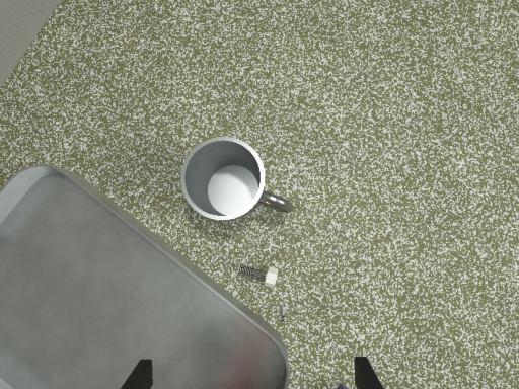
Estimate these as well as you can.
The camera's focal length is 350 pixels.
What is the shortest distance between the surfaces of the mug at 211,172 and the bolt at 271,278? 5 centimeters.
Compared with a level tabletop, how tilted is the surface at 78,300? 0 degrees.
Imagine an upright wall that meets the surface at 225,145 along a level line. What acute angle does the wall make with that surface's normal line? 88 degrees.
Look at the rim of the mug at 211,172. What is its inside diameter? 7 centimeters.
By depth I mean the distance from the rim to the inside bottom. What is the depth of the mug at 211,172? 9 centimeters.
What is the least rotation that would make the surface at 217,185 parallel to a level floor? 0 degrees.
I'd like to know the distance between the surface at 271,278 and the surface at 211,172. 14 centimeters.
